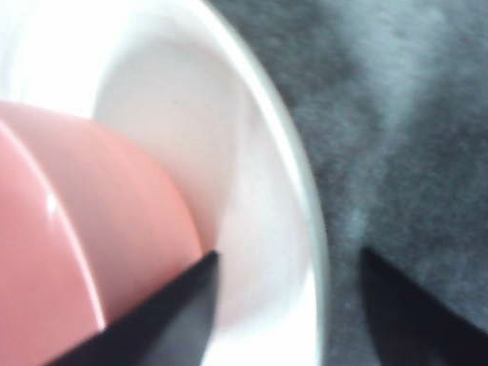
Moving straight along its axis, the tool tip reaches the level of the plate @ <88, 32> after 5.1 centimeters.
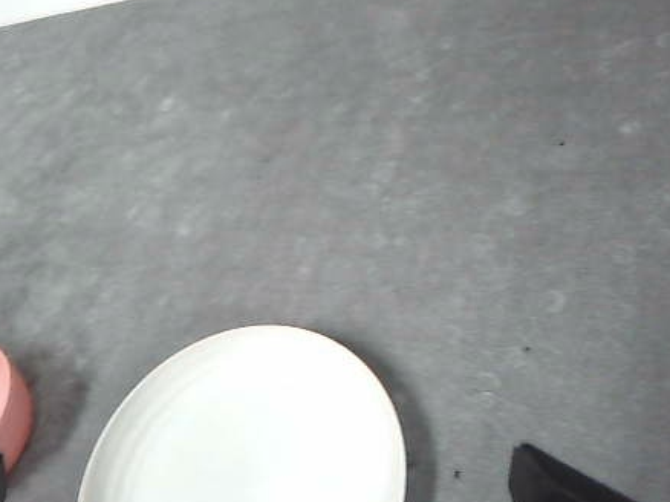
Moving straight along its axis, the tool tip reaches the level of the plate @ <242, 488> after 23.5 centimeters.
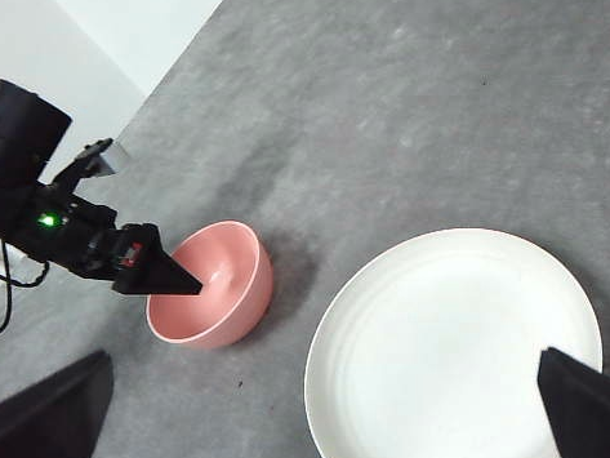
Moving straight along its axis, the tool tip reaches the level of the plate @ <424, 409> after 21.3 centimeters.
